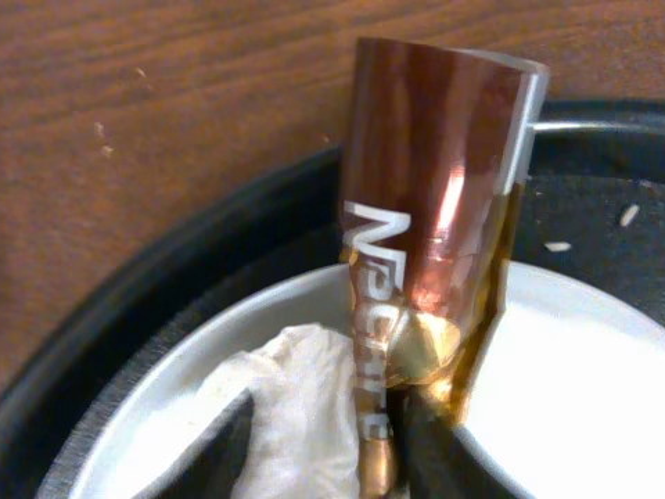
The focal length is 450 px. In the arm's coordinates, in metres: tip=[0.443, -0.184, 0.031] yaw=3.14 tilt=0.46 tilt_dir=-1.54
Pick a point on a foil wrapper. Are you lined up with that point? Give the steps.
Foil wrapper: at (446, 103)
Where the gripper would land: (334, 409)
Offset right in the image ≈ 0.020 m
Offset up in the image ≈ 0.060 m
Image right, in the arm's axes = (cos(yaw), sin(yaw)) = (cos(3.14), sin(3.14)) = (-1.000, 0.002)
Image up, in the arm's axes = (-sin(yaw), cos(yaw)) = (-0.002, -1.000)
Move = offset right × image right + offset up × image up = 0.020 × (-1.000, 0.002) + 0.060 × (-0.002, -1.000) = (-0.020, -0.060) m
Target = tip + move = (0.443, -0.184) + (-0.020, -0.060) = (0.423, -0.244) m
Length of the move = √((-0.020)² + (-0.060)²) = 0.063 m
Lined up (within 0.02 m)? 0.063 ≥ 0.02, so no
